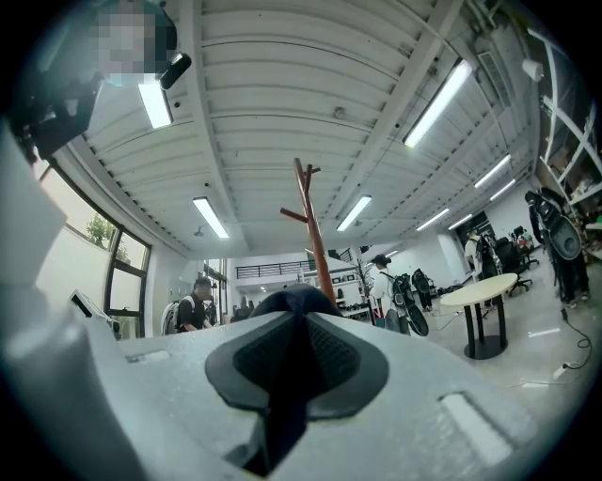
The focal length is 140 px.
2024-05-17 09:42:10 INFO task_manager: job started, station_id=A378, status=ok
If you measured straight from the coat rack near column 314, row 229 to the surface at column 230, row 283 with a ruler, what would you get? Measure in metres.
5.82
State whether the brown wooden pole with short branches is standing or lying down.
It is standing upright, with a slight lean in the view.
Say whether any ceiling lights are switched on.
Yes, several are lit.
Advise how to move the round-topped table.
Lift it upright by its base column.
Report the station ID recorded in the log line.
The station ID is A378.
